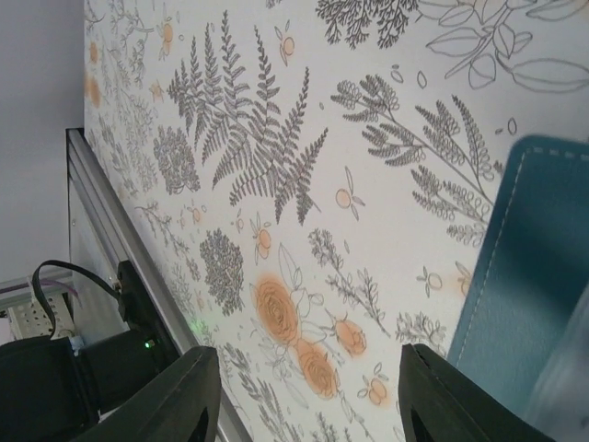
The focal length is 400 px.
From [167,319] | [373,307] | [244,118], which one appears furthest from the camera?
[167,319]

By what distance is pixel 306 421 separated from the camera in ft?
0.748

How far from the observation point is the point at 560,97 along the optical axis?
10.3cm

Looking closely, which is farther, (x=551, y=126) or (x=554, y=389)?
(x=551, y=126)

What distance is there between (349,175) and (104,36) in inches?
11.99

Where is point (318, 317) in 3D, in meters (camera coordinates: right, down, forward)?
(0.012, 0.049, 0.200)

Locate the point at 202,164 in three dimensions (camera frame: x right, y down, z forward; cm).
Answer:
(-6.0, -3.7, 26.2)

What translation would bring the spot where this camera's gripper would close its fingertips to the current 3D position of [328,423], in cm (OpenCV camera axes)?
(1.3, 7.5, 11.7)

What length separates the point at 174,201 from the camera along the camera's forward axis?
0.308 m

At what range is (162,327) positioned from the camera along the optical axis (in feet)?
1.194

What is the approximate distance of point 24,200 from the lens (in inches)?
21.75

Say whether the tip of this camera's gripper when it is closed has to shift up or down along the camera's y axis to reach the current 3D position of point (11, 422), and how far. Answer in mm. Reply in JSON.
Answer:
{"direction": "down", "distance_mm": 107}

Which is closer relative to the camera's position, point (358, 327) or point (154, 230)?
point (358, 327)

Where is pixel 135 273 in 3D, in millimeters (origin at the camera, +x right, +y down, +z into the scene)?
(-159, 52, 399)

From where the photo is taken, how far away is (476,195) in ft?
0.412

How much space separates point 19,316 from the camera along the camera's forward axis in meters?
0.697

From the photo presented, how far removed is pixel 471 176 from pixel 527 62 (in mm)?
36

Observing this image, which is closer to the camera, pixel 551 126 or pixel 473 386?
pixel 473 386

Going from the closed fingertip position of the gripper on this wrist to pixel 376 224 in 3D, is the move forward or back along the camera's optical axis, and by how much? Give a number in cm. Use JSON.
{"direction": "forward", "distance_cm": 6.5}

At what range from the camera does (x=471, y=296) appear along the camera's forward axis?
10.8 centimetres

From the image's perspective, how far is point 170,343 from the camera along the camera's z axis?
1.164ft

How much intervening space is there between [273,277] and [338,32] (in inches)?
5.11

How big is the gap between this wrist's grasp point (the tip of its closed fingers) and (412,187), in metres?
0.077

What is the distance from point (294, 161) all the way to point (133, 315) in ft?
0.954

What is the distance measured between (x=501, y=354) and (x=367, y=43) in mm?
114

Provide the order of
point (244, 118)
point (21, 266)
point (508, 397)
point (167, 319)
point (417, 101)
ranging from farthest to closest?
point (21, 266)
point (167, 319)
point (244, 118)
point (417, 101)
point (508, 397)

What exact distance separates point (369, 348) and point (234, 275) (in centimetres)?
11.3
